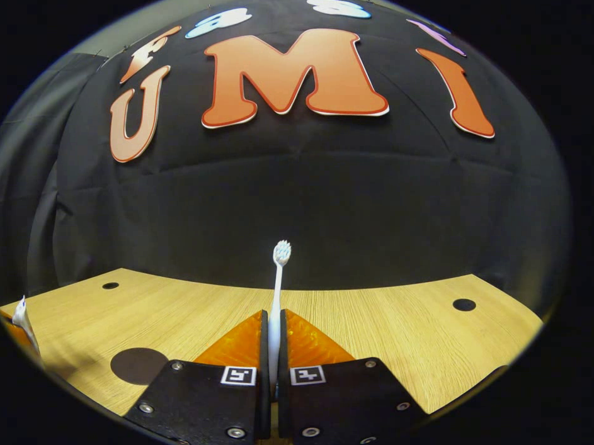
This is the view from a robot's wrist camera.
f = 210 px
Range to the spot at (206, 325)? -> ~27.7 centimetres
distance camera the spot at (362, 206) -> ~34.8 centimetres
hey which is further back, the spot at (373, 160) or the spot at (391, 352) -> the spot at (373, 160)
